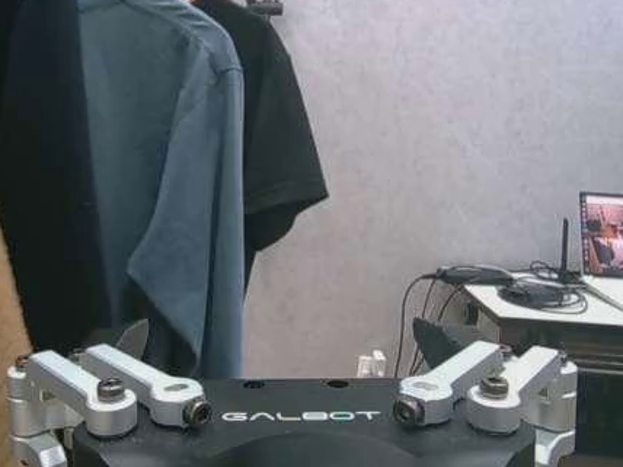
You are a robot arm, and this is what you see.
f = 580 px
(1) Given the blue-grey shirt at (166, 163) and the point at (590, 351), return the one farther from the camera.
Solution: The point at (590, 351).
